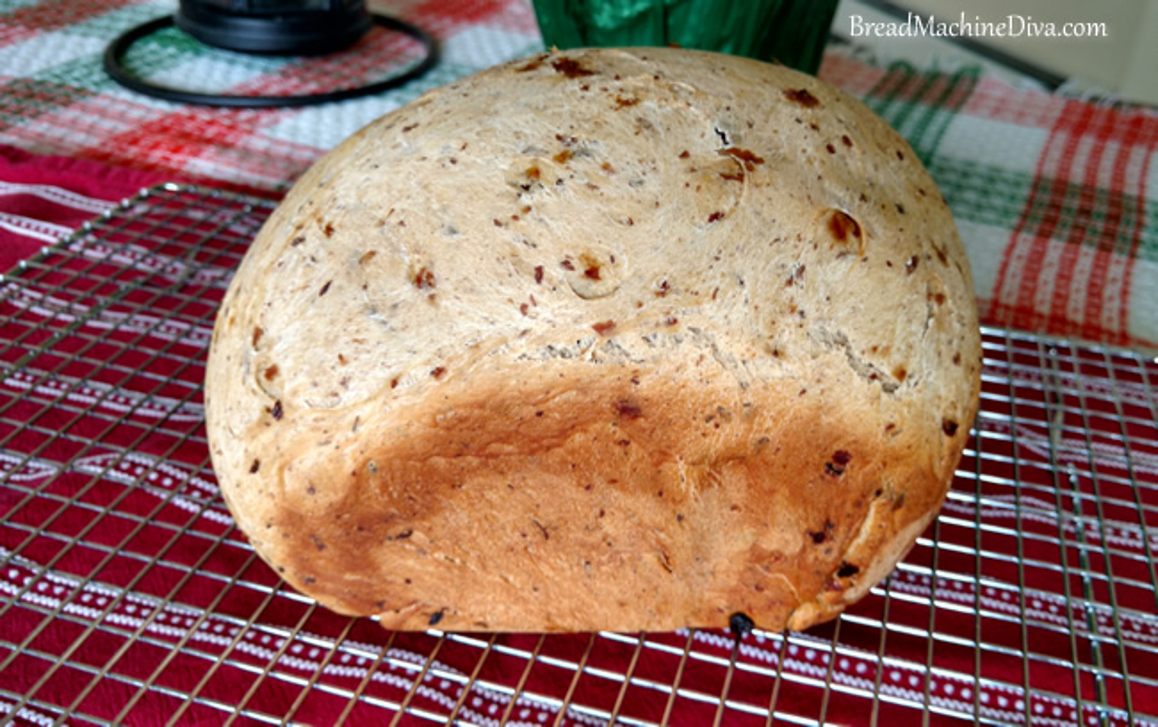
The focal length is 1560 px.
The estimated depth of pixel column 244, row 572 from the camera is 37.2 centimetres.
Along the camera's viewing axis, the golden brown crust at column 597, row 353 is 33.8 centimetres out.
Along the camera's viewing axis, pixel column 398, row 524 is 35.2 centimetres out.
Pixel column 152, row 624 lies at roughly 35.9 centimetres from the camera.
The photo places pixel column 660, row 544 at a depth of 35.7 centimetres.
